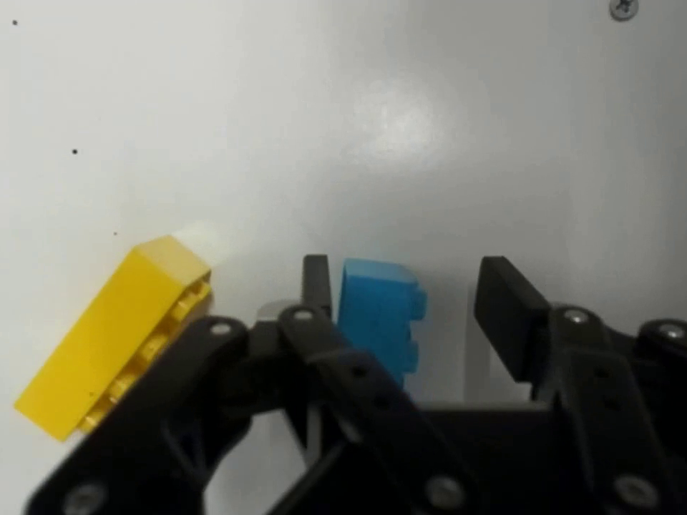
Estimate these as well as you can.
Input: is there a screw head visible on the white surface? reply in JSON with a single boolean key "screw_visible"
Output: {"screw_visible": true}
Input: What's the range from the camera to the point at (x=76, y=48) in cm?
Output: Depth: 16.7 centimetres.
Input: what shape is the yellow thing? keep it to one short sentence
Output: It's a long rectangular block with round studs along one side.
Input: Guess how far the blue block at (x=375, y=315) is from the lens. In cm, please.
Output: I'd say 14.6 centimetres.
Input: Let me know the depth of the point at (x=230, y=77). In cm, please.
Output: Looks like 16.8 centimetres.
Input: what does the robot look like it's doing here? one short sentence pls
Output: It looks like the gripper is about to pick up a toy block.
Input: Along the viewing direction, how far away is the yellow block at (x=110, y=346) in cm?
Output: Roughly 14.9 centimetres from the viewpoint.
